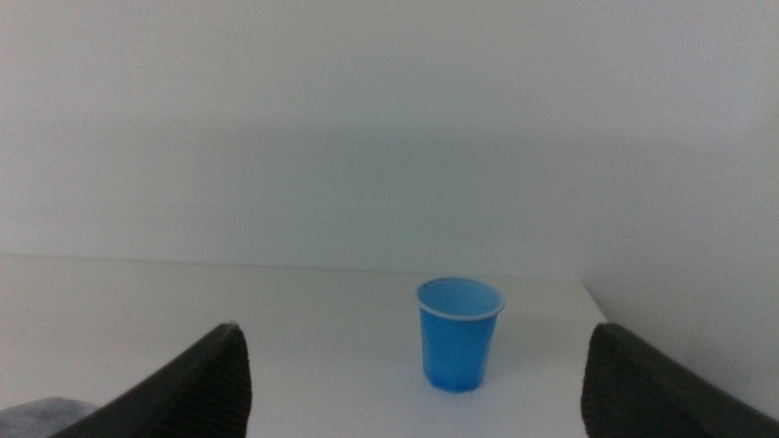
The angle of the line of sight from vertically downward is 72 degrees.
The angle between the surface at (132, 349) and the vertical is 90 degrees.
